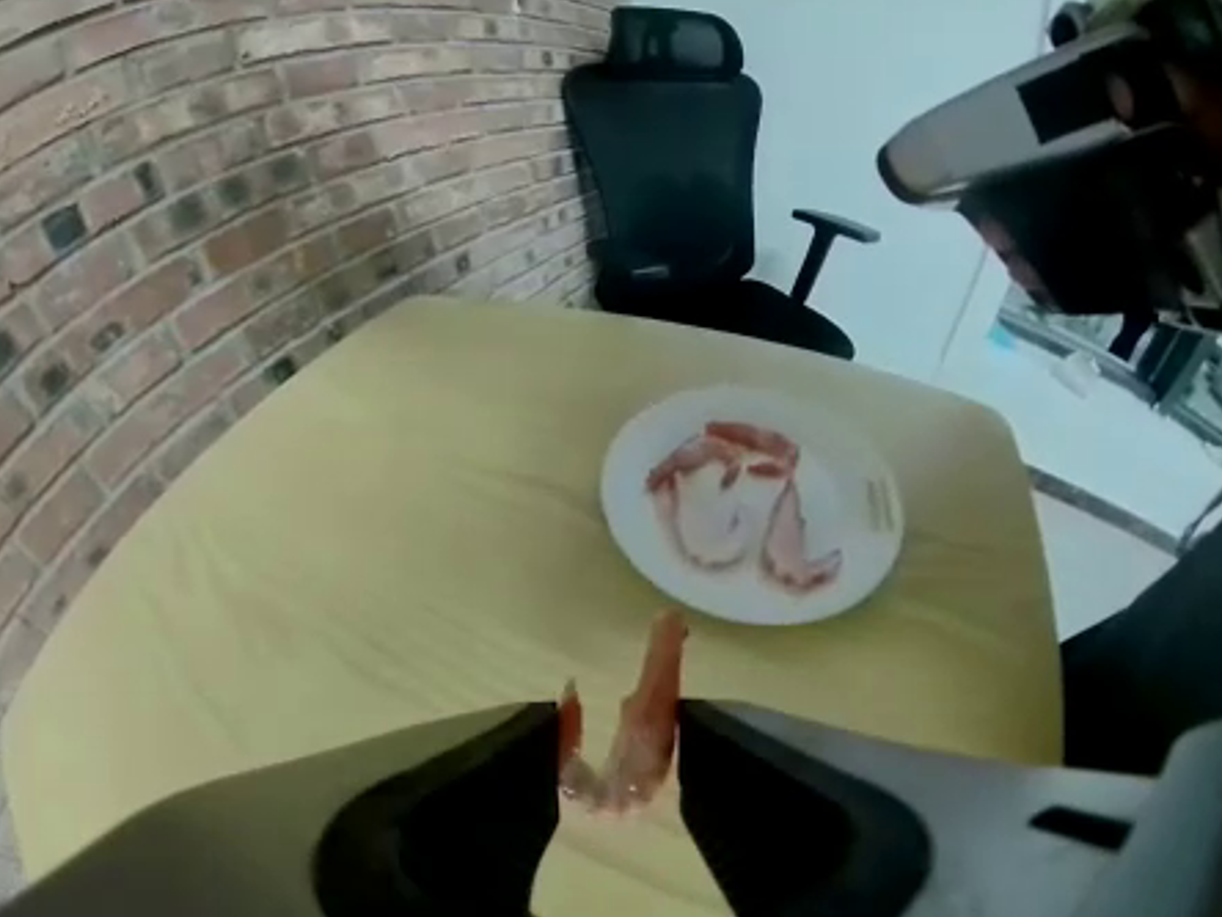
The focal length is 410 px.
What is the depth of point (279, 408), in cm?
30.7
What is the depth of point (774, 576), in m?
0.17
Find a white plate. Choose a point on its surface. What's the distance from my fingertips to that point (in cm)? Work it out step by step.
Where the fingertips would meet: at (645, 683), depth ≈ 11.0 cm
White plate: at (843, 475), depth ≈ 20.8 cm
Ahead = object depth − fingertip depth = 20.8 − 11.0 = 9.8 cm
Right of the fingertips ≈ 11.6 cm
Down from the fingertips ≈ -6.4 cm
Distance = √(ahead² + right² + down²) = √(9.8² + 11.6² + (-6.4)²) = 16.5 cm
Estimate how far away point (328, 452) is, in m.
0.26
